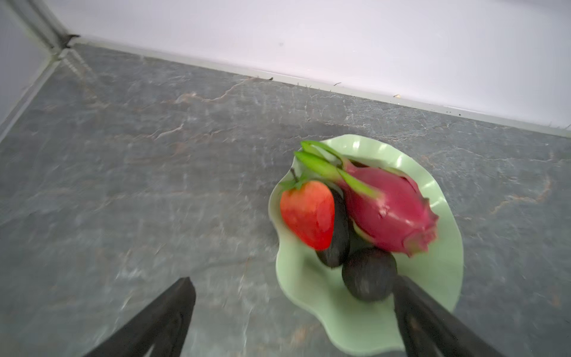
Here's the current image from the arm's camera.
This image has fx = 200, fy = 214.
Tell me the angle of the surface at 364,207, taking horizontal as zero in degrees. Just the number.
66
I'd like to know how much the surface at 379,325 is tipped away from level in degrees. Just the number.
58
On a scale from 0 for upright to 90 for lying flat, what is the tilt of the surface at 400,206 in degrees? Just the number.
78
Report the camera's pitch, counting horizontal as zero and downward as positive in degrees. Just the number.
66
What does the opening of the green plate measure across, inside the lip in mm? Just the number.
209
